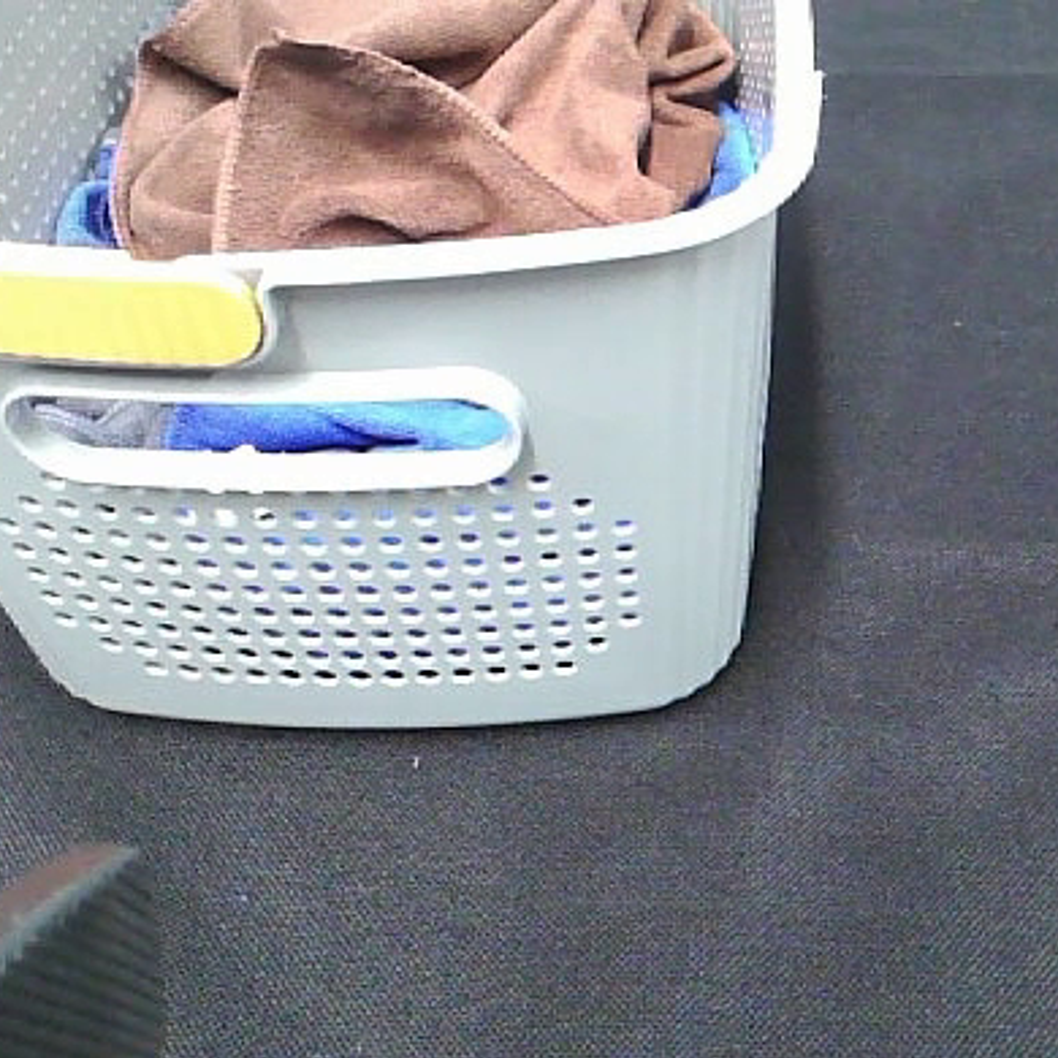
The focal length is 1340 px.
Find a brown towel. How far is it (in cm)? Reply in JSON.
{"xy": [413, 118], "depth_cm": 44.8}
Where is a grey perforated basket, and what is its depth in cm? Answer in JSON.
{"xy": [375, 568], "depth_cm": 35.7}
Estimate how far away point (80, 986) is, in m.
0.105
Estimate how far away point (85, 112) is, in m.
0.506
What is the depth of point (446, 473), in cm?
32.6
